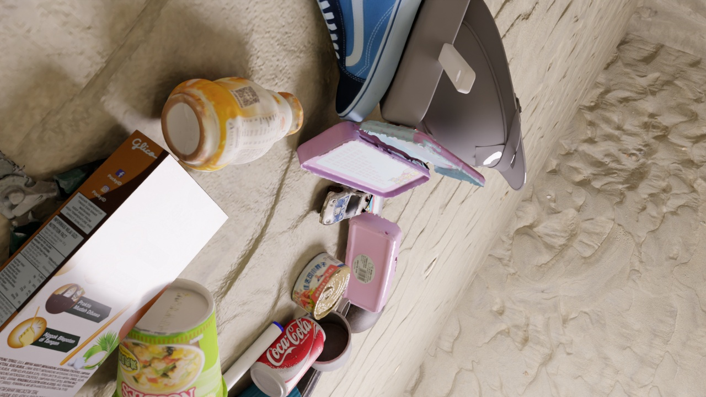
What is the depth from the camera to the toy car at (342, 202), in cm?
65.0
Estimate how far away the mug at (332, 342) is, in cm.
79.3
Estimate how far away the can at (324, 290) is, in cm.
71.2
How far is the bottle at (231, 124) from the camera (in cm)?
37.1
